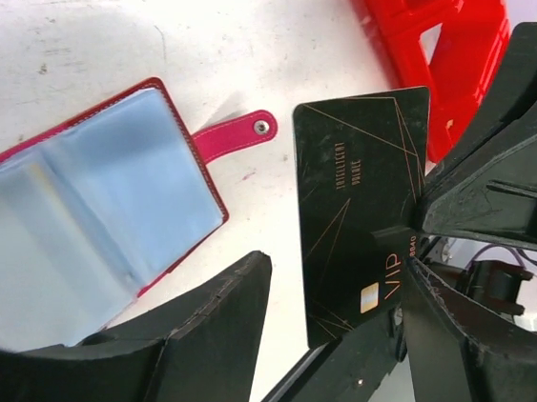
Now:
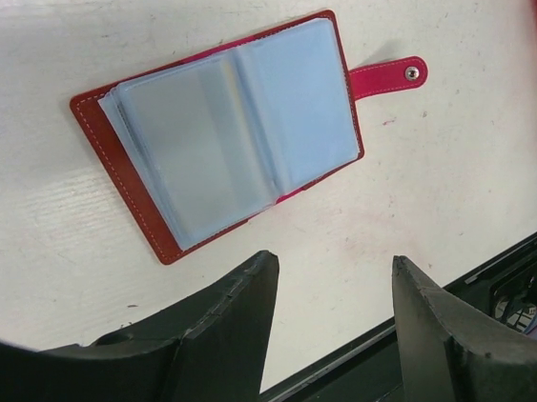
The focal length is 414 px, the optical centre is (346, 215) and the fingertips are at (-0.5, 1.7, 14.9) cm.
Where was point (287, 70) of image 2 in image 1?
[117, 153]
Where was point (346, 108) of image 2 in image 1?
[198, 174]
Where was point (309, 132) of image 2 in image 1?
[160, 212]
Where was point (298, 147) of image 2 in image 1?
[151, 232]
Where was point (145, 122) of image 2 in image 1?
out of view
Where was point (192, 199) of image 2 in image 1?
[25, 330]
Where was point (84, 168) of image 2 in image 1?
out of view
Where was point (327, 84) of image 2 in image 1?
[169, 155]
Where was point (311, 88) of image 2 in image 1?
[151, 165]
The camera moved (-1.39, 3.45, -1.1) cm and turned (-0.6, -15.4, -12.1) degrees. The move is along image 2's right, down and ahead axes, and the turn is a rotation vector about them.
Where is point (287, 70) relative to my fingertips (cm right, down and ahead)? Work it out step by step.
Same point in image 1: (117, 153)
Lens distortion: small
With the camera's turn undone = (117, 153) rotated by (0.6, 15.4, 12.1) degrees = (261, 123)
Parallax in y = 123 - 70 = 53 px
Pixels from centre = 123 - 215 = -92 px
Depth = (focal length * move down - pixels from centre * move ahead) / parallax = (414 * 3.45 - (-92) * (-1.1)) / 53 = (1428.3 - 101.2) / 53 = 1327.1 / 53 = 25.0 cm
Right of the camera = (x - centre x) * depth / focal length = (287 - 346) * 25.0 / 414 = -3.6 cm
Down from the camera = (y - centre y) * depth / focal length = (70 - 215) * 25.0 / 414 = -8.8 cm
Offset = (right, down, depth) - fingertips = (-3.6, -8.8, 25.0) - (-0.5, 1.7, 14.9) = (-3.1, -10.5, 10.1) cm
Between the fingers? no
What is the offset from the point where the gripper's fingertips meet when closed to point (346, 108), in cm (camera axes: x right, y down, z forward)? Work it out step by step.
Same point in image 1: (198, 174)
Lens distortion: small
With the camera's turn undone = (198, 174) rotated by (0.6, 15.4, 12.1) degrees = (326, 155)
Parallax in y = 155 - 108 = 47 px
Pixels from centre = 155 - 215 = -60 px
Depth = (focal length * move down - pixels from centre * move ahead) / parallax = (414 * 3.45 - (-60) * (-1.1)) / 47 = (1428.3 - 66) / 47 = 1362.3 / 47 = 29.0 cm
Right of the camera = (x - centre x) * depth / focal length = (346 - 346) * 29.0 / 414 = 0.0 cm
Down from the camera = (y - centre y) * depth / focal length = (108 - 215) * 29.0 / 414 = -7.5 cm
Offset = (right, down, depth) - fingertips = (0.0, -7.5, 29.0) - (-0.5, 1.7, 14.9) = (0.5, -9.2, 14.1) cm
Between the fingers? no
